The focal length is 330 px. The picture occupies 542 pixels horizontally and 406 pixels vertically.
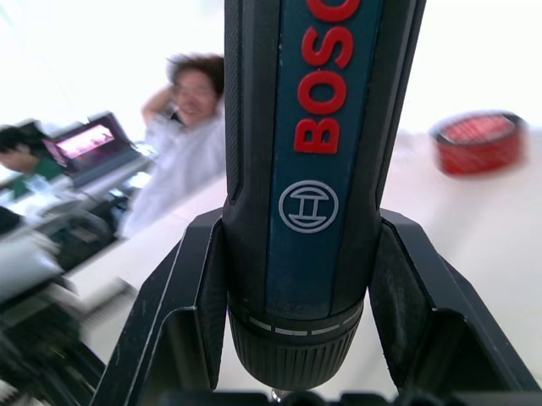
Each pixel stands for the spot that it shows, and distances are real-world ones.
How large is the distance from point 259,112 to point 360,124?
0.062 feet

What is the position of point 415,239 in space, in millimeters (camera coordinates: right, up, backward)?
(31, -9, -70)

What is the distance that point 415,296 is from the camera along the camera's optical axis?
6.1 cm

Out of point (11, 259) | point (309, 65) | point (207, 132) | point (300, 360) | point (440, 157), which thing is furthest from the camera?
point (207, 132)

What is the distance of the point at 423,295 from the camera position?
5.9 centimetres

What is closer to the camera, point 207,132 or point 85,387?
point 85,387

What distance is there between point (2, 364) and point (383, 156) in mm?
225

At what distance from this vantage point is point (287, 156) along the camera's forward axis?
0.06 metres

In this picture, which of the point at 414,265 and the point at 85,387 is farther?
the point at 85,387

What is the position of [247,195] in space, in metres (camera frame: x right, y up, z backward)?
(-0.005, 0.001, -0.069)

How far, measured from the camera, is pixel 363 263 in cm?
7.6

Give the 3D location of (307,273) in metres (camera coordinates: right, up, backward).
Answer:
(0.008, -0.016, -0.073)

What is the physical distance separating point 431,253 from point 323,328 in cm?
3.1

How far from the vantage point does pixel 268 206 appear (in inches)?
2.66

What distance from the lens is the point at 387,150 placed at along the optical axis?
0.217ft

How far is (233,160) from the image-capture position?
0.228 ft

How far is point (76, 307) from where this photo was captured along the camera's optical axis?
0.18 meters

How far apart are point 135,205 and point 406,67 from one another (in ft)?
3.15

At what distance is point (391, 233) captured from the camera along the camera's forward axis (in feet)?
0.24

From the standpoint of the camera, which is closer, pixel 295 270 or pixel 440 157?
pixel 295 270

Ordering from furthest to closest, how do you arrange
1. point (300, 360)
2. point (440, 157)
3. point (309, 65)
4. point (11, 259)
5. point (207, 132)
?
point (207, 132)
point (440, 157)
point (11, 259)
point (300, 360)
point (309, 65)

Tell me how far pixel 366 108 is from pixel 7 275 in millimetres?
189
